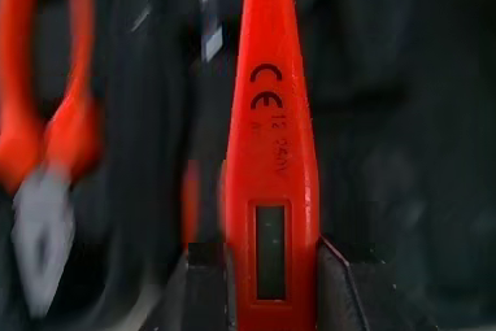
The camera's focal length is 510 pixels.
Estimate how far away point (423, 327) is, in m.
0.067
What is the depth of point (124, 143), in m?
0.176
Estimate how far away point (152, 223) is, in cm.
16.9
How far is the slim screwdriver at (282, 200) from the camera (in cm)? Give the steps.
Real size ≈ 1.7 cm
Edge pixels: (223, 200), (317, 200)
Size in pixels = 317 − 223 = 94 px
Distance = focal length × real size / size in pixels = 510 × 1.7 / 94 = 9.2 cm
